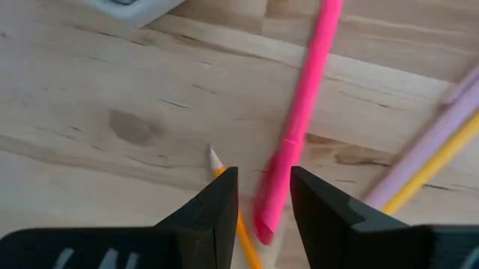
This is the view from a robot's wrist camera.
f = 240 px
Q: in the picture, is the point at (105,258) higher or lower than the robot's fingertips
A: Lower.
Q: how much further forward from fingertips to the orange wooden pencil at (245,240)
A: 2.0 cm.
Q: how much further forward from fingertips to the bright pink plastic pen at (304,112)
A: 3.2 cm.
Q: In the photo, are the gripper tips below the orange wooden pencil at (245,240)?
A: No.
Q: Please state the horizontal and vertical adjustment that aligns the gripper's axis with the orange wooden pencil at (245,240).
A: 0.9 cm left, then 5.7 cm down.
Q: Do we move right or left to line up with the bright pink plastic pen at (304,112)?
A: Right.
